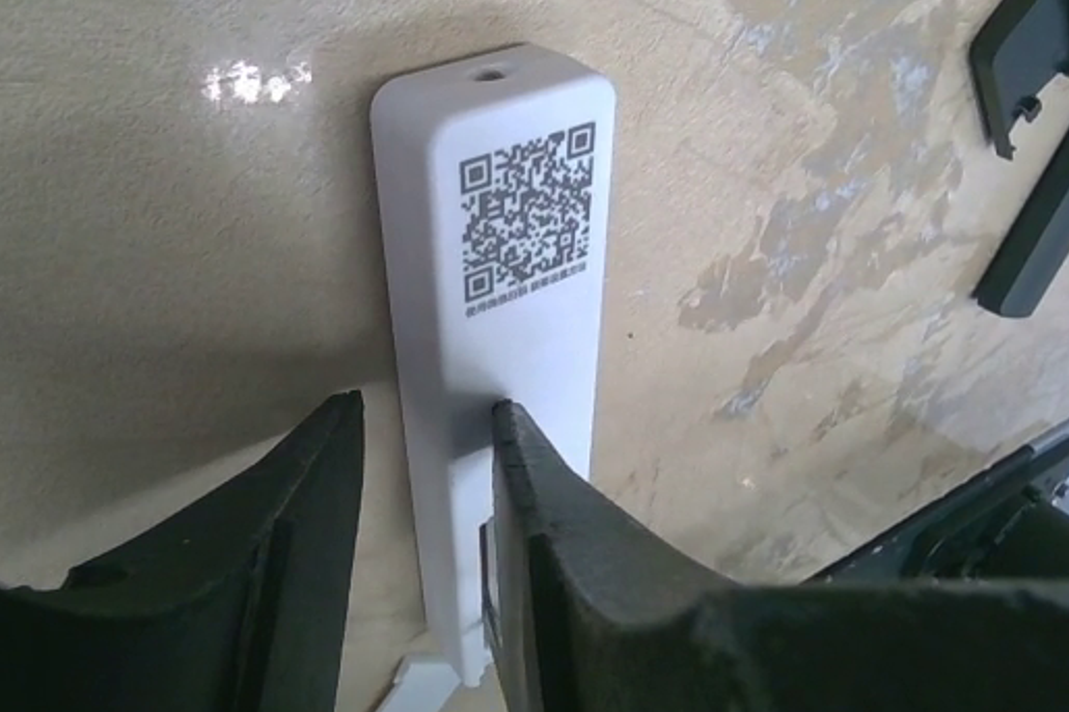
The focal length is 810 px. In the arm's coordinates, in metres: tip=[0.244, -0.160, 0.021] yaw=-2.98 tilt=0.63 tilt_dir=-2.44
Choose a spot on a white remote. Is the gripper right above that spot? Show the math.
White remote: pixel (490, 144)
Going straight down, the gripper lands at: (425, 414)
Error right in the image ≈ 0.006 m
Error up in the image ≈ 0.054 m
Image right, in the arm's axes = (cos(yaw), sin(yaw)) = (cos(-2.98), sin(-2.98)) = (-0.987, -0.161)
Image up, in the arm's axes = (-sin(yaw), cos(yaw)) = (0.161, -0.987)
Move = error right × image right + error up × image up = 0.006 × (-0.987, -0.161) + 0.054 × (0.161, -0.987) = (0.003, -0.054) m
Goal = tip + move = (0.244, -0.160) + (0.003, -0.054) = (0.247, -0.214) m
Distance to move = √(0.003² + (-0.054)²) = 0.054 m
Lined up (within 0.02 m)? 0.054 ≥ 0.02, so no
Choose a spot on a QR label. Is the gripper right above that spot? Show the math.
QR label: pixel (528, 189)
Going straight down, the gripper lands at: (425, 414)
Error right in the image ≈ 0.013 m
Error up in the image ≈ 0.045 m
Image right, in the arm's axes = (cos(yaw), sin(yaw)) = (cos(-2.98), sin(-2.98)) = (-0.987, -0.161)
Image up, in the arm's axes = (-sin(yaw), cos(yaw)) = (0.161, -0.987)
Move = error right × image right + error up × image up = 0.013 × (-0.987, -0.161) + 0.045 × (0.161, -0.987) = (-0.006, -0.047) m
Goal = tip + move = (0.244, -0.160) + (-0.006, -0.047) = (0.238, -0.207) m
Distance to move = √((-0.006)² + (-0.047)²) = 0.047 m
Lined up (within 0.02 m)? 0.047 ≥ 0.02, so no
